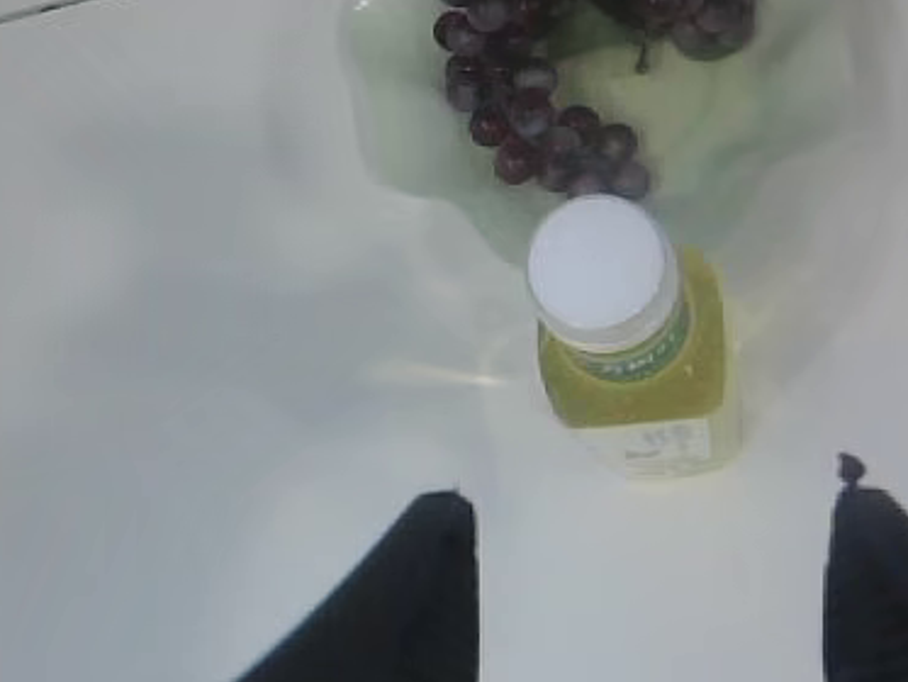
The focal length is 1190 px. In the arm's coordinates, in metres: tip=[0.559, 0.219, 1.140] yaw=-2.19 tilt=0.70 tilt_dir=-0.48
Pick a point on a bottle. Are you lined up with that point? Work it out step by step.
Bottle: pixel (634, 339)
Going straight down, the gripper lands at: (744, 646)
Error right in the image ≈ -0.023 m
Error up in the image ≈ 0.076 m
Image right, in the arm's axes = (cos(yaw), sin(yaw)) = (cos(-2.19), sin(-2.19)) = (-0.580, -0.814)
Image up, in the arm's axes = (-sin(yaw), cos(yaw)) = (0.814, -0.580)
Move = error right × image right + error up × image up = -0.023 × (-0.580, -0.814) + 0.076 × (0.814, -0.580) = (0.075, -0.025) m
New position = tip + move = (0.559, 0.219) + (0.075, -0.025) = (0.634, 0.194) m
Distance to move = √(0.075² + (-0.025)²) = 0.079 m
Lined up (within 0.02 m)? 0.079 ≥ 0.02, so no
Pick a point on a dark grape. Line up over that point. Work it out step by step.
Dark grape: pixel (514, 157)
Going straight down, the gripper lands at: (744, 646)
Error right in the image ≈ -0.095 m
Error up in the image ≈ 0.205 m
Image right, in the arm's axes = (cos(yaw), sin(yaw)) = (cos(-2.19), sin(-2.19)) = (-0.580, -0.814)
Image up, in the arm's axes = (-sin(yaw), cos(yaw)) = (0.814, -0.580)
Move = error right × image right + error up × image up = -0.095 × (-0.580, -0.814) + 0.205 × (0.814, -0.580) = (0.222, -0.042) m
New position = tip + move = (0.559, 0.219) + (0.222, -0.042) = (0.781, 0.177) m
Distance to move = √(0.222² + (-0.042)²) = 0.226 m
Lined up before moving (within 0.02 m)? 0.226 ≥ 0.02, so no
